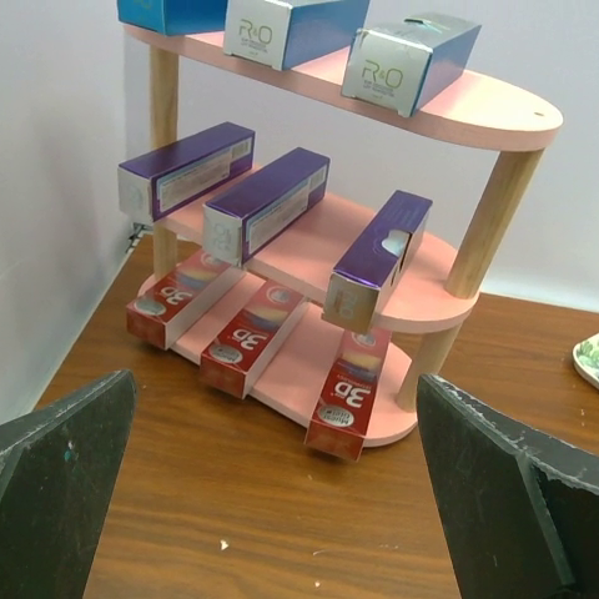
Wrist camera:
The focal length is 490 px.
how far r the fingers from the blue carton seen at (277, 34)
Give it in centimetres.
=> 26.5 centimeters
is the teal carton seen at (402, 63) more right than the gripper fingers
=> Yes
Along the tool's pointing axis, how far past the tip is the teal carton seen at (402, 63) (centimetres)?
=> 20.9 centimeters
